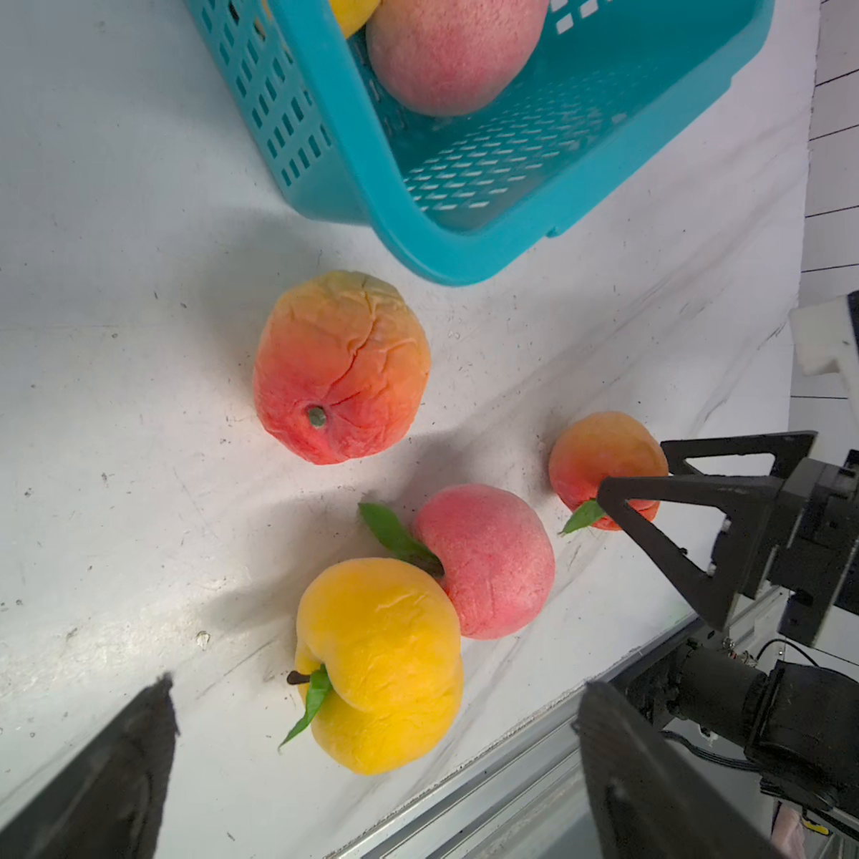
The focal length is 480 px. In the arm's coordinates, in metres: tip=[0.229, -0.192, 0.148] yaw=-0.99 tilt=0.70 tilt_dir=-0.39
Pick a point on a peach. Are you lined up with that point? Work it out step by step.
Peach: pixel (341, 371)
Going straight down, the gripper lands at: (180, 532)
Error right in the picture ~ 0.038 m
Error up in the picture ~ 0.061 m
Picture right, in the arm's axes = (cos(yaw), sin(yaw)) = (cos(-0.99), sin(-0.99)) = (0.549, -0.836)
Picture up, in the arm's axes = (-sin(yaw), cos(yaw)) = (0.836, 0.549)
Move = error right * picture right + error up * picture up = 0.038 * (0.549, -0.836) + 0.061 * (0.836, 0.549) = (0.072, 0.002) m
New position = tip + move = (0.229, -0.192) + (0.072, 0.002) = (0.301, -0.190) m
Distance to move = sqrt(0.072**2 + 0.002**2) = 0.072 m
Lined up (within 0.02 m)? 0.072 >= 0.02, so no
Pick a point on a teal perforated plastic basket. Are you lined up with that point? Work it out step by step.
Teal perforated plastic basket: pixel (479, 183)
Going straight down, the gripper lands at: (180, 532)
Error right in the picture ~ 0.089 m
Error up in the picture ~ 0.126 m
Picture right, in the arm's axes = (cos(yaw), sin(yaw)) = (cos(-0.99), sin(-0.99)) = (0.549, -0.836)
Picture up, in the arm's axes = (-sin(yaw), cos(yaw)) = (0.836, 0.549)
Move = error right * picture right + error up * picture up = 0.089 * (0.549, -0.836) + 0.126 * (0.836, 0.549) = (0.154, -0.005) m
New position = tip + move = (0.229, -0.192) + (0.154, -0.005) = (0.383, -0.197) m
Distance to move = sqrt(0.154**2 + (-0.005)**2) = 0.154 m
Lined up (within 0.02 m)? 0.154 >= 0.02, so no
